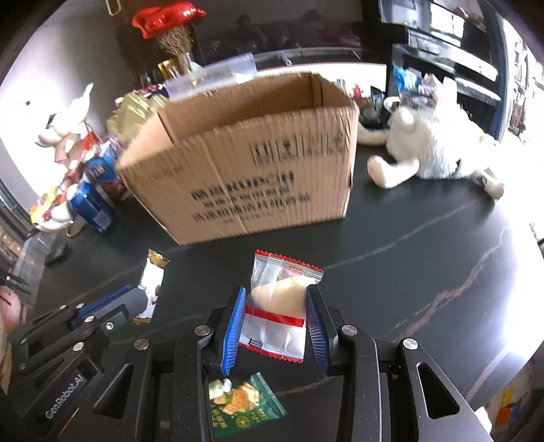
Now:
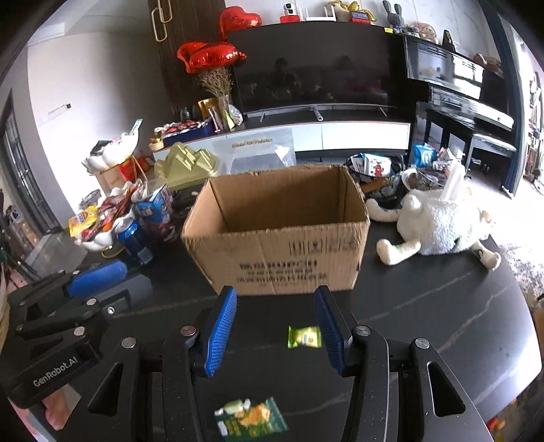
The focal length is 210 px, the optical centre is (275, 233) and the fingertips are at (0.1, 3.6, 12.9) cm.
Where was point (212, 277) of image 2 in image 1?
[163, 220]
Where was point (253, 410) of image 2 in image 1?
[236, 393]
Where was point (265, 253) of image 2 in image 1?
[220, 169]
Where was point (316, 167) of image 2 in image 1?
[281, 76]
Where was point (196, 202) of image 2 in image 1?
[139, 134]
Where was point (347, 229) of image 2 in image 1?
[330, 118]
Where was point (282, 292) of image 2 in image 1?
[255, 229]
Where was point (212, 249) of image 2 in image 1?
[152, 176]
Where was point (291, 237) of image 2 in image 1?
[251, 137]
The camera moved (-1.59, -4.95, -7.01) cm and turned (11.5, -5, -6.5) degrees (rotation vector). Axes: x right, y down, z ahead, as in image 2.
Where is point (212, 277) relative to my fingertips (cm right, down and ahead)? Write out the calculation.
Same point in image 1: (163, 220)
Lens distortion: too large to triangulate
Estimated depth ~ 30.5 cm
Right of the camera ~ -9.6 cm
Down from the camera ~ 6.6 cm
Offset = (right, down, depth) - fingertips = (-9.6, 6.6, 30.5) - (0.1, 3.6, 12.9) = (-9.7, 3.0, 17.6) cm
Between the fingers? no
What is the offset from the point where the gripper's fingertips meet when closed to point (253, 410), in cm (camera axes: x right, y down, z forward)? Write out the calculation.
Same point in image 1: (236, 393)
Lens distortion: too large to triangulate
Estimated depth ~ 19.6 cm
Right of the camera ~ -2.8 cm
Down from the camera ~ 22.6 cm
Offset = (right, down, depth) - fingertips = (-2.8, 22.6, 19.6) - (0.1, 3.6, 12.9) = (-2.9, 19.0, 6.7) cm
Between the fingers? no
